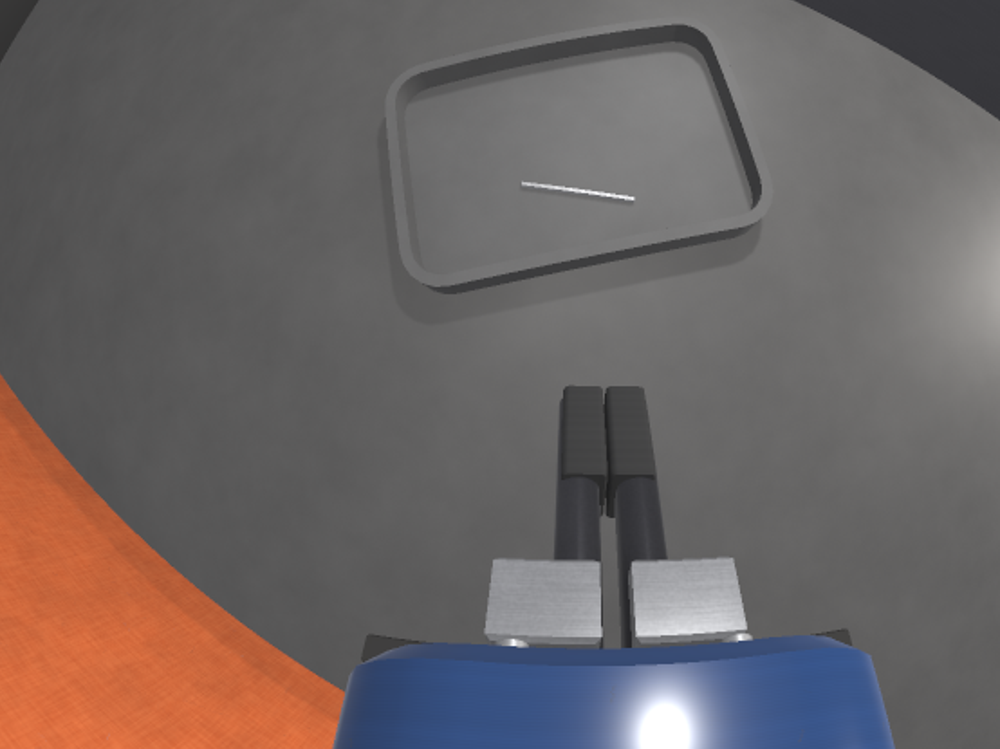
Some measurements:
Query: Estimate how far the tray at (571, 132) sits to the left or right of the gripper tips.
Result: 9 mm left
Query: Which way should I jog the tool to line it up with the surface at (527, 484), left or right?
Result: Left
Query: Horizontal alignment with the surface at (888, 123) requires moving which way, left or right?
Result: Right
